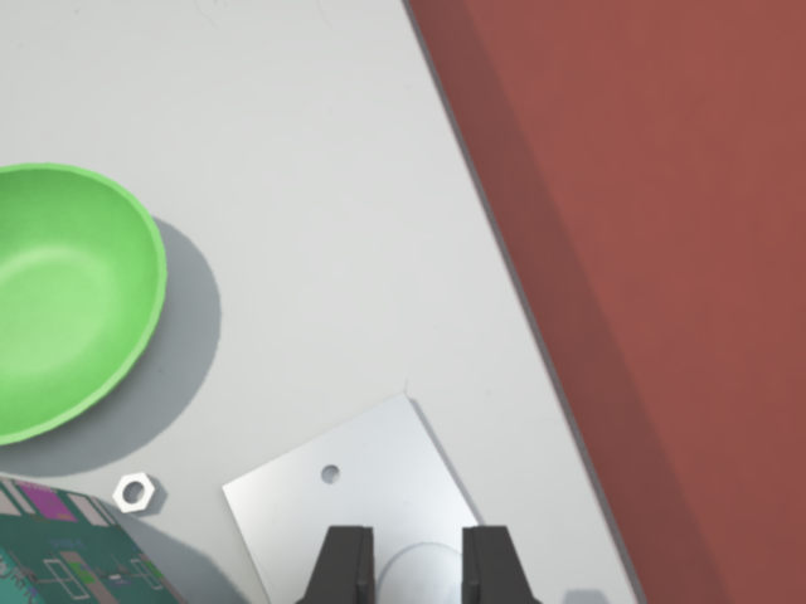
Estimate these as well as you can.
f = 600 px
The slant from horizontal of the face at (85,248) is 22°.
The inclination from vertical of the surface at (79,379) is 65°.
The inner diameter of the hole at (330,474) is 7 mm.
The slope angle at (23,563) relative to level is 90°.
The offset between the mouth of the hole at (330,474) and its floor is 7 mm.
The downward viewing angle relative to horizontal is 67°.
